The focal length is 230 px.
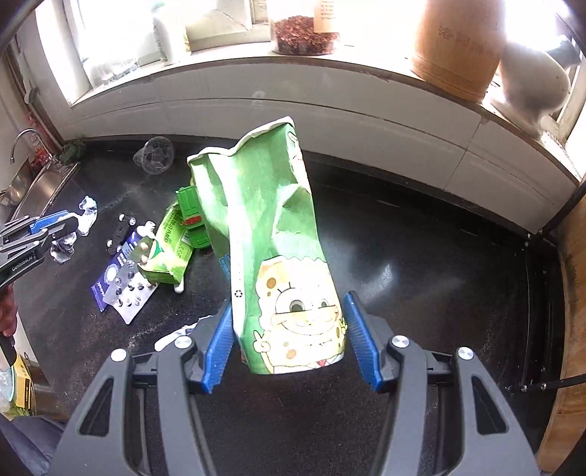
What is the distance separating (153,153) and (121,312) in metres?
0.276

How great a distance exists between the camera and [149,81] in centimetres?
25.5

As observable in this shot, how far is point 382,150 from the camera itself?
25.4 centimetres

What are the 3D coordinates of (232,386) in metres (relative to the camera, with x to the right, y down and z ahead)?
(-0.062, 0.153, 0.196)

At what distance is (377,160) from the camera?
0.270 metres

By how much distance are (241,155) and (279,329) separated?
0.317 feet

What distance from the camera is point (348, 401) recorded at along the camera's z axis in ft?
0.602

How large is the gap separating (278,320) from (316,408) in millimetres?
162

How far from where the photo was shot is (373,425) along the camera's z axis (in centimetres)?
16.7

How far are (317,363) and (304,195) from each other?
0.081 meters

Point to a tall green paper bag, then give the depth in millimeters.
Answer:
(269, 228), 112 millimeters

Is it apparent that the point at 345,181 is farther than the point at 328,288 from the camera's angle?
Yes

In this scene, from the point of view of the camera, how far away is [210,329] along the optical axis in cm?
8.3

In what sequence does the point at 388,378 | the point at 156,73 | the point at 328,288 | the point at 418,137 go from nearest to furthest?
the point at 388,378, the point at 328,288, the point at 418,137, the point at 156,73

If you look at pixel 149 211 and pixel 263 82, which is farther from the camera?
pixel 149 211

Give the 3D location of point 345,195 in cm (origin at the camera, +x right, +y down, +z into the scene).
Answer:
(7.4, -5.9, 31.2)

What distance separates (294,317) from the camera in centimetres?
9.7

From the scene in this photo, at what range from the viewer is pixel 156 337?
0.725 ft
